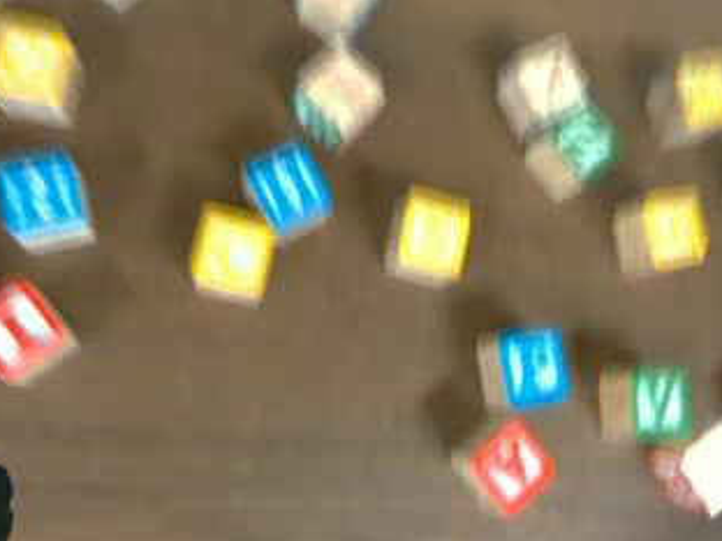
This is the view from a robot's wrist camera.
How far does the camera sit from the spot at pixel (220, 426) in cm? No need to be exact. 34
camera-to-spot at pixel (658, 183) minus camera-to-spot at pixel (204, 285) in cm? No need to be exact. 7
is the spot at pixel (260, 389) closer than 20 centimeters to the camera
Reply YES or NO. NO
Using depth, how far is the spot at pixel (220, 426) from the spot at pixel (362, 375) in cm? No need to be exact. 7
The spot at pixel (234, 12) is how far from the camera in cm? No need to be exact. 38
